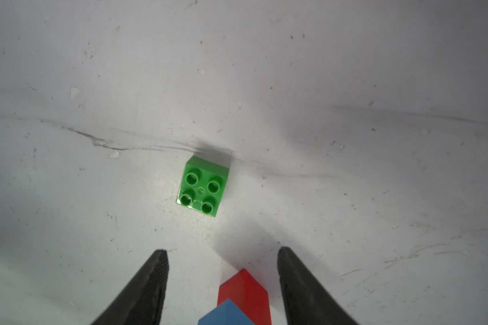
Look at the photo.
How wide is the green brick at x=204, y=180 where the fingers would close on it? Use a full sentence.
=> A gripper closing on the green brick at x=204, y=180 needs an opening of about 3.1 cm.
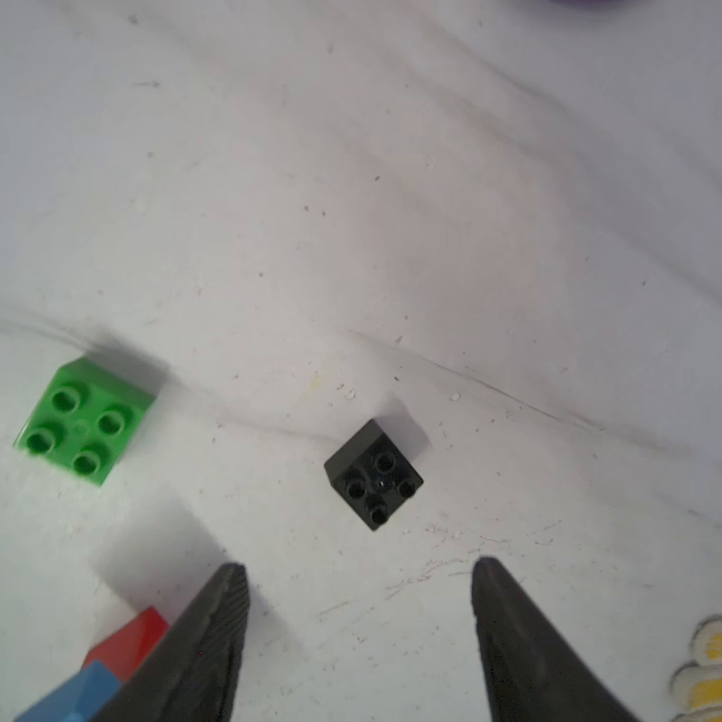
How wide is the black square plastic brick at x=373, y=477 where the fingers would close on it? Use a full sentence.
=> A gripper closing on the black square plastic brick at x=373, y=477 needs an opening of about 3.6 cm.
